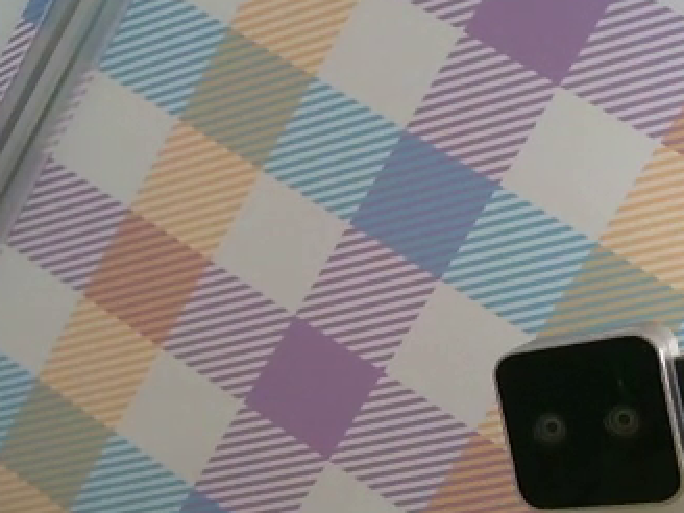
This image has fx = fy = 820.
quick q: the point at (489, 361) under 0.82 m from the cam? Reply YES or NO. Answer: YES
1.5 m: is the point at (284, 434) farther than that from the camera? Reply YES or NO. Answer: NO
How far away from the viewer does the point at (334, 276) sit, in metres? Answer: Looks like 0.682 m.
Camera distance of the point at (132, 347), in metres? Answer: Roughly 0.718 m from the viewpoint.
